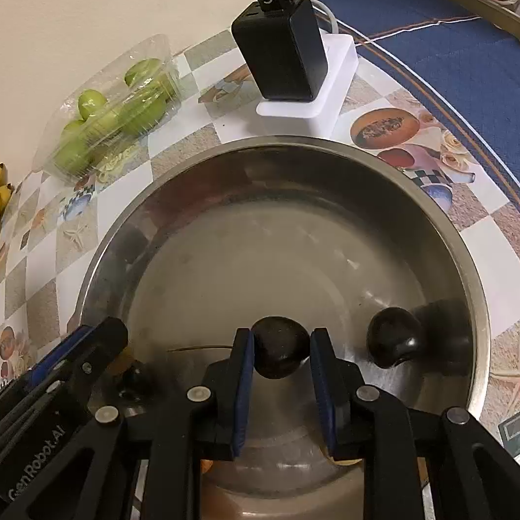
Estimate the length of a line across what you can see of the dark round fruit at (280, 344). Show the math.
Physical span ≈ 2.6 cm
Endpoints: (278, 316), (284, 376)
Span in pixels = √((284 - 278)² + (376 - 316)²) = 60 px
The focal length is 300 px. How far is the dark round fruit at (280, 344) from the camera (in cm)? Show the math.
Distance from the camera = focal length × physical span / span in pixels = 300 × 2.6 / 60 = 13.0 cm
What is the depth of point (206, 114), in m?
0.245
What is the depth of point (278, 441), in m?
0.140
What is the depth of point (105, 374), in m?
0.165
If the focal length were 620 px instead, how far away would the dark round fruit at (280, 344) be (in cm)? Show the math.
Distance from the camera = focal length × physical span / span in pixels = 620 × 2.6 / 60 = 26.9 cm
